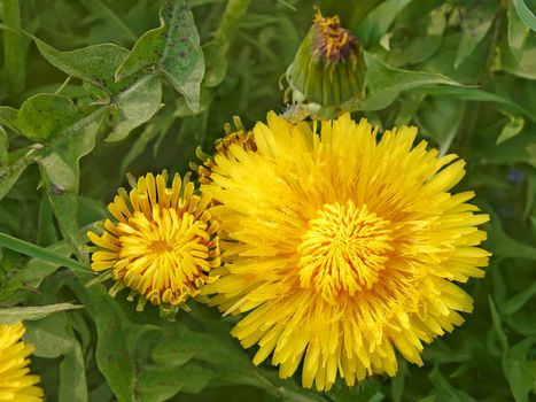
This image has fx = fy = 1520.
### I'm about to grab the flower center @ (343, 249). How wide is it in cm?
~1.3 centimeters.

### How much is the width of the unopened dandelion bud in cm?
~1.1 centimeters.

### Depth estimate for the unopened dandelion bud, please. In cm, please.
~22.3 centimeters.

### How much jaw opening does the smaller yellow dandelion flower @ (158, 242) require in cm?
~2.0 centimeters.

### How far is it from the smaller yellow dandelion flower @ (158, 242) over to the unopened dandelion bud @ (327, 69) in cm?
~3.6 centimeters.

